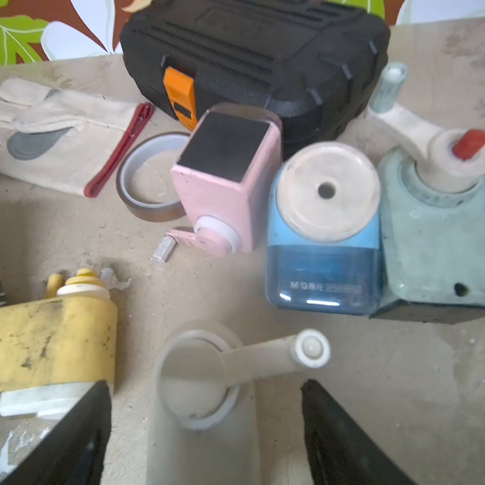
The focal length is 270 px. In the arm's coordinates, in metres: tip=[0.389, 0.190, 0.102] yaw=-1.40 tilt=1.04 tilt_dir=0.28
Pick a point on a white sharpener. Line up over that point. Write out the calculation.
White sharpener: pixel (204, 419)
Going straight down, the gripper lands at: (211, 399)
Gap right in the image ≈ -0.003 m
Gap up in the image ≈ -0.006 m
Image right, in the arm's axes = (cos(yaw), sin(yaw)) = (cos(-1.40), sin(-1.40)) = (0.170, -0.985)
Image up, in the arm's axes = (-sin(yaw), cos(yaw)) = (0.985, 0.170)
Move = gap right * image right + gap up * image up = -0.003 * (0.170, -0.985) + (-0.006) * (0.985, 0.170) = (-0.006, 0.002) m
Target = tip + move = (0.389, 0.190) + (-0.006, 0.002) = (0.383, 0.192) m
Length of the move = sqrt((-0.006)^2 + 0.002^2) = 0.006 m
Lined up to begin with (within 0.02 m)? 0.006 < 0.02, so yes
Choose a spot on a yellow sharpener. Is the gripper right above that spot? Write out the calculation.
Yellow sharpener: pixel (40, 348)
Going straight down, the gripper lands at: (211, 399)
Gap right in the image ≈ -0.104 m
Gap up in the image ≈ 0.027 m
Image right, in the arm's axes = (cos(yaw), sin(yaw)) = (cos(-1.40), sin(-1.40)) = (0.170, -0.985)
Image up, in the arm's axes = (-sin(yaw), cos(yaw)) = (0.985, 0.170)
Move = gap right * image right + gap up * image up = -0.104 * (0.170, -0.985) + 0.027 * (0.985, 0.170) = (0.009, 0.107) m
Target = tip + move = (0.389, 0.190) + (0.009, 0.107) = (0.398, 0.297) m
Length of the move = sqrt(0.009^2 + 0.107^2) = 0.107 m
Lined up (within 0.02 m)? 0.107 >= 0.02, so no
